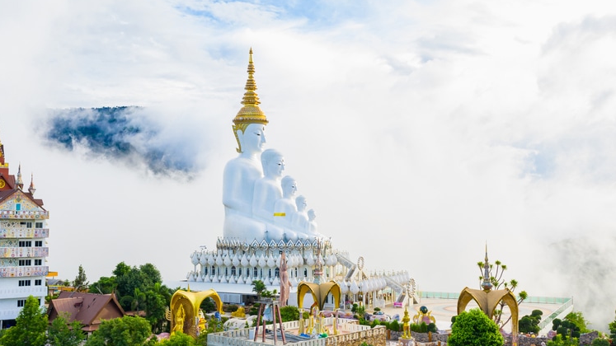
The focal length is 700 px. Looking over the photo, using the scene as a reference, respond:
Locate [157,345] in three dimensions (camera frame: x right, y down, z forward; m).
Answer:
(-7.43, 8.51, 33.88)

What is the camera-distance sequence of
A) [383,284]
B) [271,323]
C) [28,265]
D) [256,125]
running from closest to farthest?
[271,323], [28,265], [383,284], [256,125]

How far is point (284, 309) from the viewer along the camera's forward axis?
44.0 metres

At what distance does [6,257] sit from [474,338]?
32.5 meters

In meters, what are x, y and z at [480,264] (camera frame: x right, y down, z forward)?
(9.73, 5.21, 39.71)

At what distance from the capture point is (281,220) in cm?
6653

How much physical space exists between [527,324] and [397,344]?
8453mm

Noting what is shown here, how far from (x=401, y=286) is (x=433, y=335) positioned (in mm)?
21077

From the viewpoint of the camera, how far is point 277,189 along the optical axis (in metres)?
68.0

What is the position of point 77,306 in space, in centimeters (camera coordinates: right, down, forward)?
(-1511, 875, 4500)

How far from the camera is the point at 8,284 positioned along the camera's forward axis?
47.7 metres

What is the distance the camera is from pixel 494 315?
37.8 m

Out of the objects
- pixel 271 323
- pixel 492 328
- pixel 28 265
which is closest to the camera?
pixel 492 328

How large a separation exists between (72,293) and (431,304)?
30.9m

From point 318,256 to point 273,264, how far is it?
4.49 m

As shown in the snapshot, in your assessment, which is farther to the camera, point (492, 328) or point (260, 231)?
point (260, 231)

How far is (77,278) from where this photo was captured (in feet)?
197

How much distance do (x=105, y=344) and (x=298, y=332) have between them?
33.0 ft

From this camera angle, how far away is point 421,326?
142 feet

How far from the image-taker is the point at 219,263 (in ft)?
205

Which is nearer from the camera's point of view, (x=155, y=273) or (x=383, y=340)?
(x=383, y=340)

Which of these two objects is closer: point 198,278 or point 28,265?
point 28,265

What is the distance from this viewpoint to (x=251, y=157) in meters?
71.0
